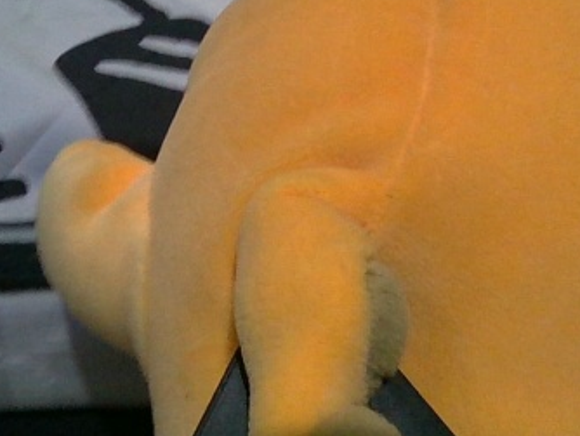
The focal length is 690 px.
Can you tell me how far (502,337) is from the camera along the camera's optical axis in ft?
0.32

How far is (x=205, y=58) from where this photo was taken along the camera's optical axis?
0.13 m

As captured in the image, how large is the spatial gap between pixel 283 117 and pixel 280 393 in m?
0.05

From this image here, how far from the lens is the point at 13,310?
0.21 m

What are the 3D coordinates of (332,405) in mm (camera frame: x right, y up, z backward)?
(4, -18, -69)

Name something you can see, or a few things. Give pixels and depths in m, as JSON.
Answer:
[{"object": "yellow-orange plush toy", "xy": [467, 198], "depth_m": 0.101}]

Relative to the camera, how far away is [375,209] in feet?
0.31

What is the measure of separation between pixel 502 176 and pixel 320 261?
41 mm

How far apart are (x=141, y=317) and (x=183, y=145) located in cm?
3.0

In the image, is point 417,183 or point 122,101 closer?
point 417,183

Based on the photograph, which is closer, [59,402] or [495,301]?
[495,301]

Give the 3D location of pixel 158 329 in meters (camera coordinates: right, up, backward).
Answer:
(-0.020, -0.017, -0.104)

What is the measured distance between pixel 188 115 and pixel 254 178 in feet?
0.10

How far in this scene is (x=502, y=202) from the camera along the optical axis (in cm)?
10.2

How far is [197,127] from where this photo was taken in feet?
0.39

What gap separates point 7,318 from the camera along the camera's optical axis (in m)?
0.22

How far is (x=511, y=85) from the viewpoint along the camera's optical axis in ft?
0.36

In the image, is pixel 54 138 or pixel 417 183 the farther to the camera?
pixel 54 138
